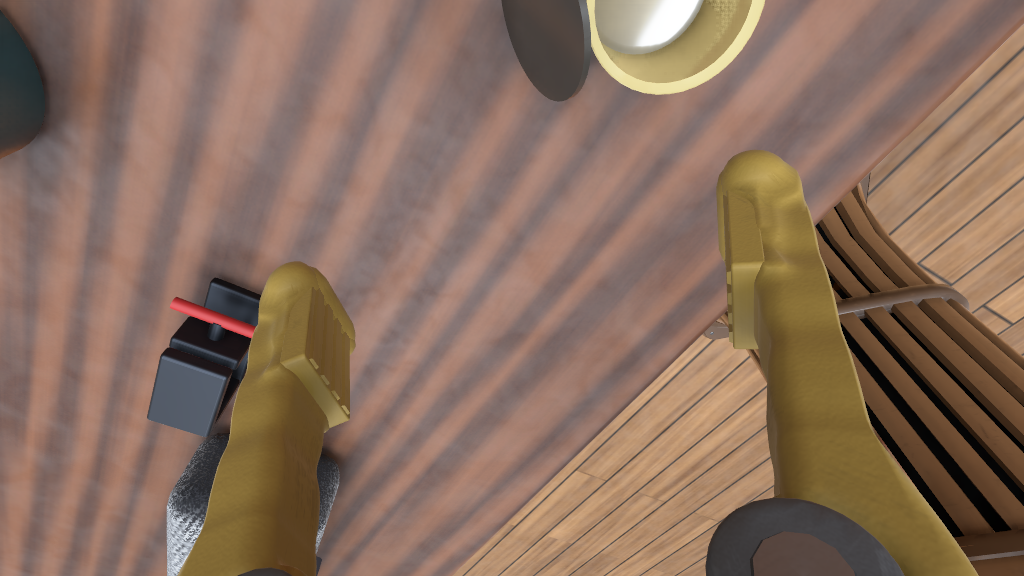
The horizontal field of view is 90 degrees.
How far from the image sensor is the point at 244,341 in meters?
0.424

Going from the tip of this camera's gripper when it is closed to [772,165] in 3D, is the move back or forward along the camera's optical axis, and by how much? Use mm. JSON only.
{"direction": "back", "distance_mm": 27}

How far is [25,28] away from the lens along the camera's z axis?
32.5 centimetres

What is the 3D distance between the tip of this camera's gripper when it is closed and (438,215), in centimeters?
27.5

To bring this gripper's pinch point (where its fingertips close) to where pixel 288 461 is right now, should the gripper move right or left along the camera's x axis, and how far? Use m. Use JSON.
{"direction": "left", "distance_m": 0.041}

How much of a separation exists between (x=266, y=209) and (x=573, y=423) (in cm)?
35.9

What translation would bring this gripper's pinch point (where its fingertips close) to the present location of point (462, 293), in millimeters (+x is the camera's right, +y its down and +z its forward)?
(-44, 14, 309)

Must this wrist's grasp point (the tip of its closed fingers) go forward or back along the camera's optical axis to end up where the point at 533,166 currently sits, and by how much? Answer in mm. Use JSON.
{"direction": "forward", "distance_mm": 240}

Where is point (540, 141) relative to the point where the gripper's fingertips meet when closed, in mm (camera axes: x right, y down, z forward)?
(19, -96, 229)

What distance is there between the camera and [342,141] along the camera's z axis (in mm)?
366

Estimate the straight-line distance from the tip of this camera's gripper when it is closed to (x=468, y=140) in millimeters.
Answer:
251

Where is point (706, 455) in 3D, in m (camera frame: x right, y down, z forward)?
(0.694, 0.597, 1.824)

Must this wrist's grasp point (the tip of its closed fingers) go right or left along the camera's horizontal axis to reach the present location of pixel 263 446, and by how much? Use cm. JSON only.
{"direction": "left", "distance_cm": 4.5}

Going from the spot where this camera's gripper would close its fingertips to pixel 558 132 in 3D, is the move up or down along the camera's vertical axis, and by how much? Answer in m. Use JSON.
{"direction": "up", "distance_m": 0.101}

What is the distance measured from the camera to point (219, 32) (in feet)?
1.067

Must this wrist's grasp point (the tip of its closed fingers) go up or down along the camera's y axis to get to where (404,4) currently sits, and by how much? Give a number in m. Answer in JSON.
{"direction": "up", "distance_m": 0.166}

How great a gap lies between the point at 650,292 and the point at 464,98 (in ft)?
0.730

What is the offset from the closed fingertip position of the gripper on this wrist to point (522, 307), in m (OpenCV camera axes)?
(0.008, 0.026, 0.317)

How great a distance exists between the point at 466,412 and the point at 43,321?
15.67 inches

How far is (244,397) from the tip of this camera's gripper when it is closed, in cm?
7.1
